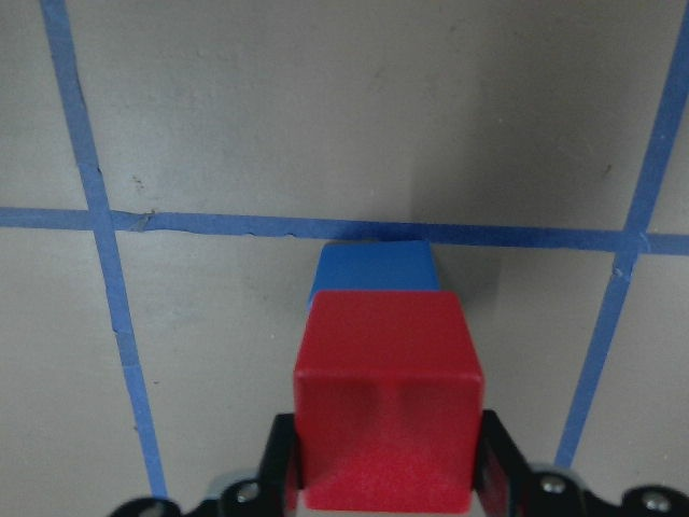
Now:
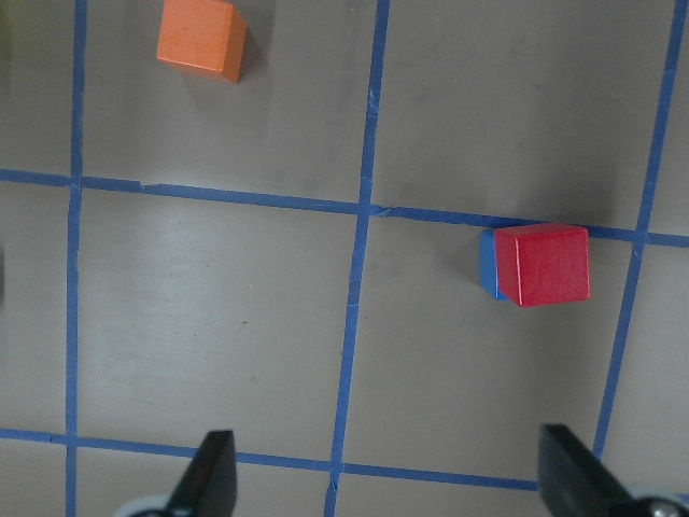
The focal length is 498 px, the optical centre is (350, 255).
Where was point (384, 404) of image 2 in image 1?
[219, 484]
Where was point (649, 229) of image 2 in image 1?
[651, 228]
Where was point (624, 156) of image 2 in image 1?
[609, 84]
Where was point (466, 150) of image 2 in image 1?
[267, 96]
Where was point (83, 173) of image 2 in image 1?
out of view
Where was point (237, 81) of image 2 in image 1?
out of view
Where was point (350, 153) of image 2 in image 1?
[42, 120]
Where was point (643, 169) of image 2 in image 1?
[648, 110]
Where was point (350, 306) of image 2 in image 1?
[129, 368]
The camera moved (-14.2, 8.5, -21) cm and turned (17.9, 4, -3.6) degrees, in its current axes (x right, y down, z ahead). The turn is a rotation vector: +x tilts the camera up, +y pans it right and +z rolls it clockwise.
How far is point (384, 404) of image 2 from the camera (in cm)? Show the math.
In image 1: (219, 484)
Lens distortion: small
With the camera's turn undone = (219, 484) rotated by (-17.9, -4, 3.6) degrees = (121, 709)
Parallax in y = 709 - 404 = 305 px
Pixels from centre = 709 - 255 = 454 px
Depth = (focal length × move down - pixels from centre × move ahead) / parallax = (498 × 8.5 - 454 × (-21)) / 305 = (4233 - (-9534)) / 305 = 13767 / 305 = 45.1 cm
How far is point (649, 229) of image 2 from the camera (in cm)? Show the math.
In image 1: (651, 228)
Lens distortion: small
With the camera's turn undone = (651, 228) rotated by (-17.9, -4, 3.6) degrees = (612, 403)
Parallax in y = 403 - 229 = 174 px
Pixels from centre = 403 - 255 = 148 px
Depth = (focal length × move down - pixels from centre × move ahead) / parallax = (498 × 8.5 - 148 × (-21)) / 174 = (4233 - (-3108)) / 174 = 7341 / 174 = 42.2 cm
